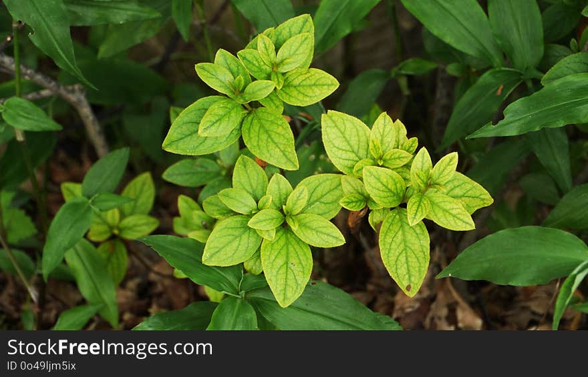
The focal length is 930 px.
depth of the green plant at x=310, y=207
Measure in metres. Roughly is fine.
Approximately 0.51 m.
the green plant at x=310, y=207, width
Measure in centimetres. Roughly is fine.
Probably around 17 cm.
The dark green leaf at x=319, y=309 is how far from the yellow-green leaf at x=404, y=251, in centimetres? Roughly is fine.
7 cm or so.
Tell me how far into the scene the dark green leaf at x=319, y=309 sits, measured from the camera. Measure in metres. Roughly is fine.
0.54 m from the camera.
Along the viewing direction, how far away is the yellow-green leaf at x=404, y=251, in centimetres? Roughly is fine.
About 49 cm.
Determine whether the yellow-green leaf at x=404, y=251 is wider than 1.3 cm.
Yes.
